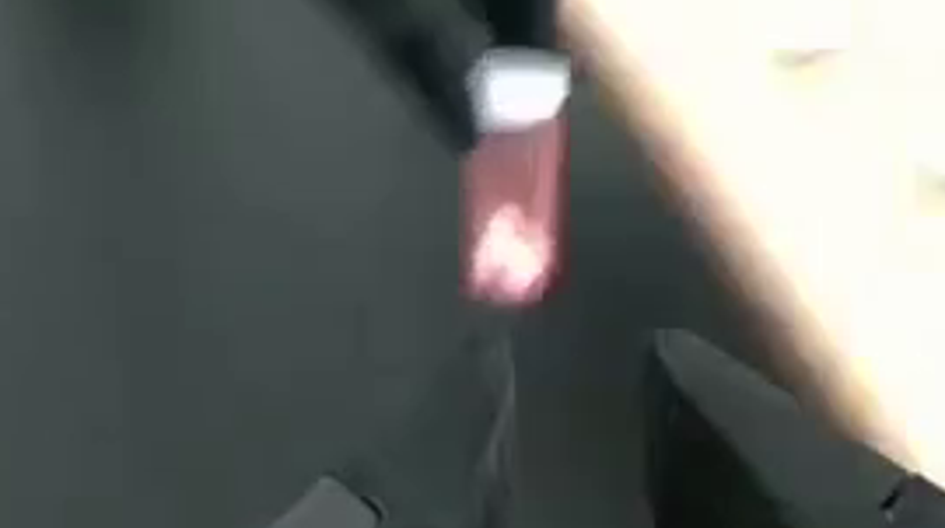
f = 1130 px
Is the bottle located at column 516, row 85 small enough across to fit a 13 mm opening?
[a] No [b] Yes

a

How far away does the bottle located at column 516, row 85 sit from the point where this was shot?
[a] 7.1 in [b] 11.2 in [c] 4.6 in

b

